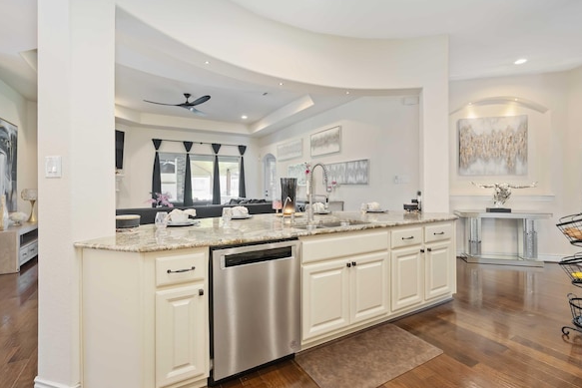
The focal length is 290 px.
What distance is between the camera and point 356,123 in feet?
17.5

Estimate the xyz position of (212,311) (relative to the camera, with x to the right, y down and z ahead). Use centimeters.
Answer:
(-45, 67, 162)

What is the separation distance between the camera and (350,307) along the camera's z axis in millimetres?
2138

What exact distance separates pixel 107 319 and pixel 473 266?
4.46 meters

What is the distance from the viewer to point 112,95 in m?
1.74

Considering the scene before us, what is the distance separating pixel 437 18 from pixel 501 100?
2.44 meters

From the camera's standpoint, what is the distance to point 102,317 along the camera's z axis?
1528mm

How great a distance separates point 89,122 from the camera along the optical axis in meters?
1.64

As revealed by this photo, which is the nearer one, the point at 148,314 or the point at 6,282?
the point at 148,314

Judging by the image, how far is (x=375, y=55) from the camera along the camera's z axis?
336 centimetres

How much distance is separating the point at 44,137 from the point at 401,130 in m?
4.46

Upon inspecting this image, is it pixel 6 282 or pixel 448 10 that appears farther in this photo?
pixel 6 282

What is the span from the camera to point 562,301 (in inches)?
111

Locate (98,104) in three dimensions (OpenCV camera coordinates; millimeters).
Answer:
(-1126, -525, 1673)

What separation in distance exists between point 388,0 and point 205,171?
7.04 meters

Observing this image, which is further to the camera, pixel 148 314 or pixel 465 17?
pixel 465 17

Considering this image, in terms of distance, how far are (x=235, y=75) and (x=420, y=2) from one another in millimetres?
1903

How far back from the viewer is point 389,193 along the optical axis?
478cm

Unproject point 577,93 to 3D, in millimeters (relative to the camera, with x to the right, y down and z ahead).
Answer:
(4180, -1471, 4159)

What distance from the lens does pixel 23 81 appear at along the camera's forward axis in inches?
168

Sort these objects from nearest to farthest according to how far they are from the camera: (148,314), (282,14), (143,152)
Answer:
(148,314)
(282,14)
(143,152)

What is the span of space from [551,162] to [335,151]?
3404 mm

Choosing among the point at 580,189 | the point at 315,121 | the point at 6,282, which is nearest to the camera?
the point at 6,282
